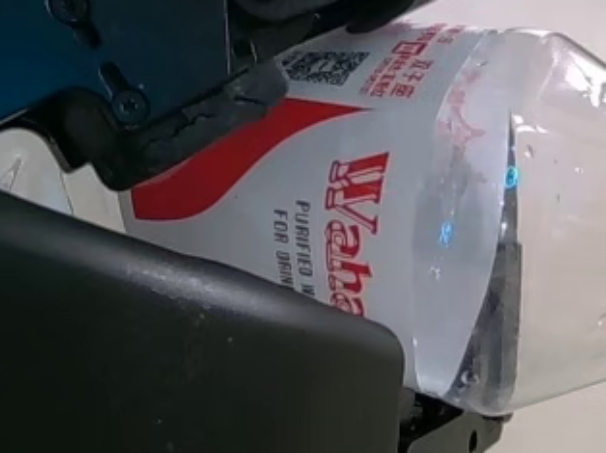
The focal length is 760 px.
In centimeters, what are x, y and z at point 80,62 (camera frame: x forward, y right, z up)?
(7.4, -2.2, 1.6)

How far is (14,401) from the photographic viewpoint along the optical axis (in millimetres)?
59

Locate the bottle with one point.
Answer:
(549, 216)

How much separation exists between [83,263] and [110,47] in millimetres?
25

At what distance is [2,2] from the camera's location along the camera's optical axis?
70mm

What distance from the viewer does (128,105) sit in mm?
77

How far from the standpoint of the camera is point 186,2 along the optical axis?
7.8 centimetres

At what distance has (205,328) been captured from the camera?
0.068 metres

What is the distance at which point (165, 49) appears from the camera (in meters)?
0.077

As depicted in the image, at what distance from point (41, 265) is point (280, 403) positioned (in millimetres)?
27

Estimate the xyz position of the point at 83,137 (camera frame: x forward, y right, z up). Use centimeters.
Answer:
(7.9, -2.2, 0.9)

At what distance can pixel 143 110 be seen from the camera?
0.077 m

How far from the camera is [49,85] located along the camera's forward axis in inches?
2.86

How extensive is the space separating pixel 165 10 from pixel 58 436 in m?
0.041
